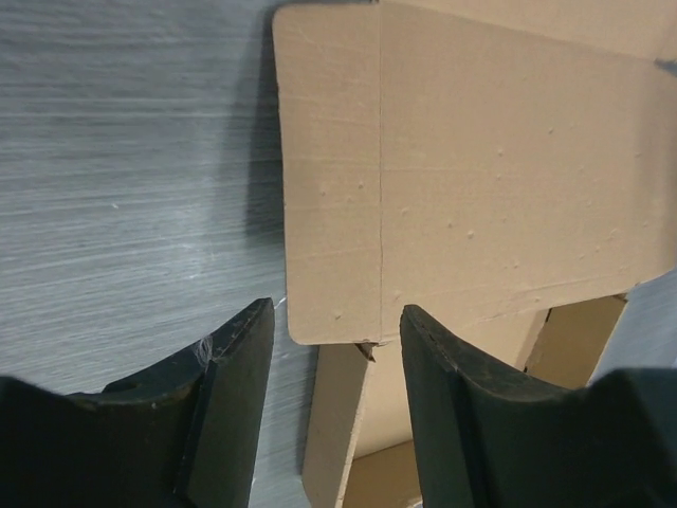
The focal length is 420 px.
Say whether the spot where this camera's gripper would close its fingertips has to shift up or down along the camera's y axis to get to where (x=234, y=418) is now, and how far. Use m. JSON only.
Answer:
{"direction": "down", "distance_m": 0.021}

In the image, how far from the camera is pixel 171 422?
6.1 centimetres

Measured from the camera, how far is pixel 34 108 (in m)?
0.17

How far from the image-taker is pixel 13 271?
190mm

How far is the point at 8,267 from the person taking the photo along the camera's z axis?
18.9 centimetres

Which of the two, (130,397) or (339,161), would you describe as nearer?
(130,397)

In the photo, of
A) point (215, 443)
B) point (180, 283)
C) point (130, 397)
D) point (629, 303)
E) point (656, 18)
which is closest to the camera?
point (130, 397)

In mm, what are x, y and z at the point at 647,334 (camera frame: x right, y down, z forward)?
(433, 111, 575)

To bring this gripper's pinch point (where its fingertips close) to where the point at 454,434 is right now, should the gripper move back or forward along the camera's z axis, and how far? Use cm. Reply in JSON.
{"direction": "back", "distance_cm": 7.1}

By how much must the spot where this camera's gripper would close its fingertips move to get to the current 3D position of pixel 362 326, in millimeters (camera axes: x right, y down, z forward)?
(15, 21, 73)

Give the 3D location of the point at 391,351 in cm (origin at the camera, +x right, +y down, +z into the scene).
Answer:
(4.3, 7.8, 33.6)

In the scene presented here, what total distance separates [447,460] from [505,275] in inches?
8.24

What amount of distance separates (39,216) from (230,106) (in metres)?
0.10

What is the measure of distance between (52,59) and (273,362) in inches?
8.16

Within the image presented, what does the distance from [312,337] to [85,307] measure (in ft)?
0.39

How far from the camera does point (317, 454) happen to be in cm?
31.8

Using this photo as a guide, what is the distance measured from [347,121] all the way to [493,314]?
0.16 m

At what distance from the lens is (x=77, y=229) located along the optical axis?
194 mm

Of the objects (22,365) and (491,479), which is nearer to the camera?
(491,479)

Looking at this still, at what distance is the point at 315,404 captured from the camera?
31.4cm

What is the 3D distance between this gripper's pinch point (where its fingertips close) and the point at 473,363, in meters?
0.07

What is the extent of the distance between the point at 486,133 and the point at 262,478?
0.31 m

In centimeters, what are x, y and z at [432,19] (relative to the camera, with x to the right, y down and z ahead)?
(5.1, -12.9, 22.5)

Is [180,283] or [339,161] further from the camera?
[180,283]

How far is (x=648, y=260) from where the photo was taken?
1.143 feet

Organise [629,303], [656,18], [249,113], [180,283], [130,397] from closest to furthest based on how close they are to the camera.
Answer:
1. [130,397]
2. [249,113]
3. [180,283]
4. [656,18]
5. [629,303]

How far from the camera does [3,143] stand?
0.17 metres
